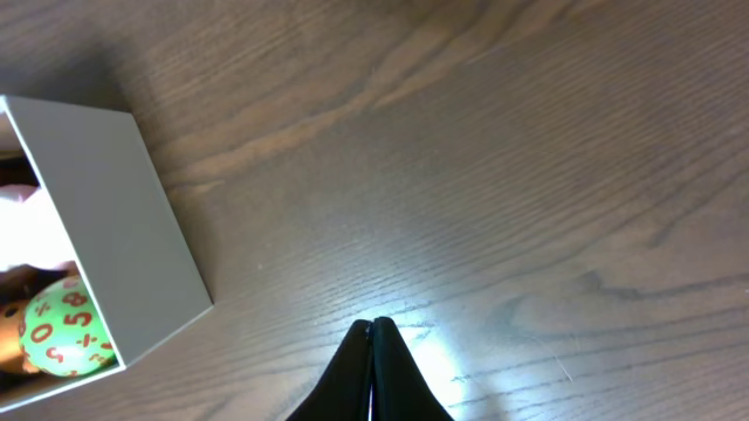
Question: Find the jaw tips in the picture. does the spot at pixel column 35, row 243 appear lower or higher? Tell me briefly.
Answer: In the picture, the spot at pixel column 35, row 243 appears higher than the jaw tips.

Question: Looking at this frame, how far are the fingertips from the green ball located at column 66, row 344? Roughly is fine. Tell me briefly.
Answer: I'd put it at 25 cm.

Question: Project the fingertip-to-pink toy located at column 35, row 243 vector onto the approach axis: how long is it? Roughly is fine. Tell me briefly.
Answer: That'd be 14 cm.

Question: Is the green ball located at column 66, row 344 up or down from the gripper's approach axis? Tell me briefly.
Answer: Go down.

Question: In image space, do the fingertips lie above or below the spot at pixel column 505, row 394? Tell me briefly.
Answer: In the image, the fingertips are above the spot at pixel column 505, row 394.

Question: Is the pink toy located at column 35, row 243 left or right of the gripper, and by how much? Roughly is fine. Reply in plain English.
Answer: 22 cm left to line up with the pink toy located at column 35, row 243.

